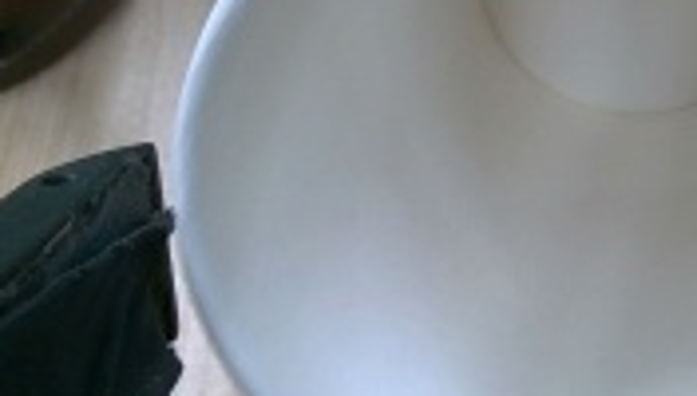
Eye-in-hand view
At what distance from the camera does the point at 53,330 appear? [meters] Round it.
0.08 meters

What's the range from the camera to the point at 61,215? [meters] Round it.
0.08 meters

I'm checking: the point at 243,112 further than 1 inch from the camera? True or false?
True

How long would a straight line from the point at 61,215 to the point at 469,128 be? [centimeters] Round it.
6 centimeters

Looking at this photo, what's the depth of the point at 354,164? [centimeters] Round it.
10 centimeters

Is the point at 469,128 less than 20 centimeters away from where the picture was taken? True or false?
True

